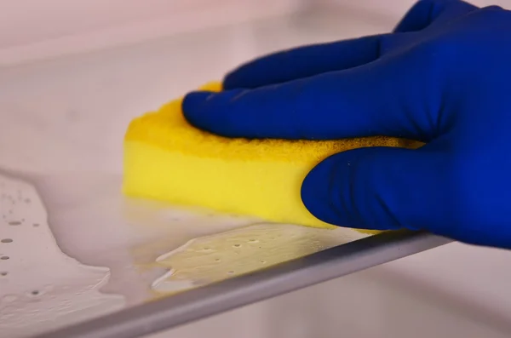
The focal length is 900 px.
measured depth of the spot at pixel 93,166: 36.0 centimetres.
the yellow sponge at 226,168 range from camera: 29.5 centimetres.
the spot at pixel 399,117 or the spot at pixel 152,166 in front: The spot at pixel 399,117.
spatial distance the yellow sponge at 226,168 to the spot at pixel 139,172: 3.7 centimetres.
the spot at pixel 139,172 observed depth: 31.5 centimetres.
